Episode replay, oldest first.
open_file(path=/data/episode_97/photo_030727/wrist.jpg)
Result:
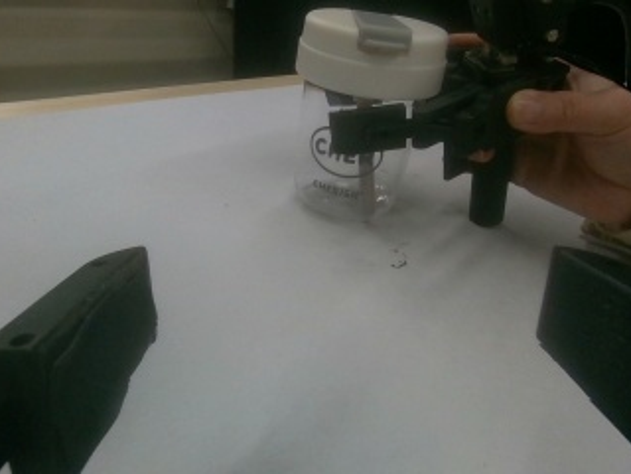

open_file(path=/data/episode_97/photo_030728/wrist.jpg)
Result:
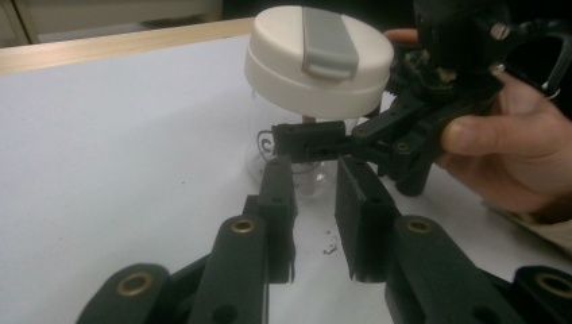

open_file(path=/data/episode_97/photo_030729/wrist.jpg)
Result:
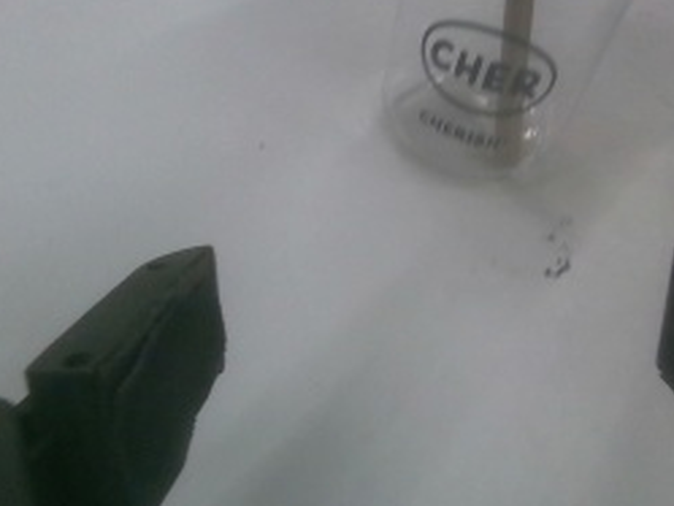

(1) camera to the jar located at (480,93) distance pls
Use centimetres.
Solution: roughly 18.3 cm
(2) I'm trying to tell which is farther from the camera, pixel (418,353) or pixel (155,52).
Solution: pixel (155,52)
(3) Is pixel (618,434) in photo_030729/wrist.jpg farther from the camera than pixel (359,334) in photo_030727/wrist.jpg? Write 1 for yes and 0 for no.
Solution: 0
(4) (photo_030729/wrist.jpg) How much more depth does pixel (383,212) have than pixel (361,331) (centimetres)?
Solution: roughly 3.0 cm
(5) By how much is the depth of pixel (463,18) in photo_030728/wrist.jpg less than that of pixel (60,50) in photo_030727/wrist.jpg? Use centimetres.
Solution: 117.2 cm
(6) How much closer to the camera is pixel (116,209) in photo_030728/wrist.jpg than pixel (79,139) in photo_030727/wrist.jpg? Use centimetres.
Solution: 13.5 cm
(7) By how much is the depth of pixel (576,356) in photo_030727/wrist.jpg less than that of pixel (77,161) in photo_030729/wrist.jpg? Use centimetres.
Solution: 12.0 cm
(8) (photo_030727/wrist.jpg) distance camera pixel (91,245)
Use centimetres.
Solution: roughly 22.2 cm
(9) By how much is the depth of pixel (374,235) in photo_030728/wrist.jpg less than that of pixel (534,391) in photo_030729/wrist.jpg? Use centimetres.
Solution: 9.4 cm
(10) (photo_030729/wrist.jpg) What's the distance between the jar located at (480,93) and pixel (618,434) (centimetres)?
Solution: roughly 11.1 cm
